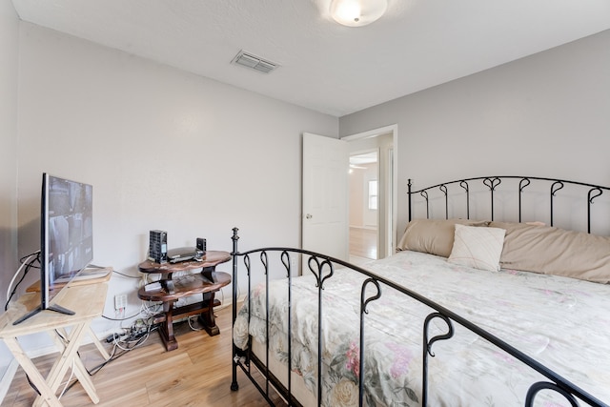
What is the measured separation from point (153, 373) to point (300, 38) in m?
2.65

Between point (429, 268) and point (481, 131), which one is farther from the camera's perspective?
point (481, 131)

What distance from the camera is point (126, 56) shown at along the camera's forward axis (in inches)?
90.3

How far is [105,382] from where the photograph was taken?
1688 mm

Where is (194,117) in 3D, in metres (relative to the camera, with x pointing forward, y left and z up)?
(2.66, 1.11, 0.87)

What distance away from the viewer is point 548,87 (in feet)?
7.13

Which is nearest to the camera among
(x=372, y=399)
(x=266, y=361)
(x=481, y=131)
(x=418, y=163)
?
(x=372, y=399)

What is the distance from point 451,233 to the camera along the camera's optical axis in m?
2.34

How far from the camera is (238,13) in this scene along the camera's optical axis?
5.89 ft

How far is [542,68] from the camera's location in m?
2.20

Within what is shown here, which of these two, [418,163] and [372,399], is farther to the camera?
[418,163]

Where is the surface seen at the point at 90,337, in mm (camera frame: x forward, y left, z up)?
(2115, 1731, -1082)

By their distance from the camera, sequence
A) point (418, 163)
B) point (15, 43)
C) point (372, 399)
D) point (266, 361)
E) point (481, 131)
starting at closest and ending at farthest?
point (372, 399) < point (266, 361) < point (15, 43) < point (481, 131) < point (418, 163)

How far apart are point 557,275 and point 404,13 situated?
205cm

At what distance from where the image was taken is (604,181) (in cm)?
194

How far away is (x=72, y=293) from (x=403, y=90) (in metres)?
3.39

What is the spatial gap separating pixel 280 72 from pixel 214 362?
2602mm

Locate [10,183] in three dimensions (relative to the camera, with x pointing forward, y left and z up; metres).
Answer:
(1.73, 1.95, 0.13)

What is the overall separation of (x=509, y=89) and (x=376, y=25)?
1.44m

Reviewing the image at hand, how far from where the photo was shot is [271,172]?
10.6 feet

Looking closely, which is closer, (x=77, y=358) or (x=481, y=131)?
(x=77, y=358)

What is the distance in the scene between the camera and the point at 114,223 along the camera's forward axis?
2.23 meters

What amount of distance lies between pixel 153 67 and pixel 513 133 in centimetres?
333
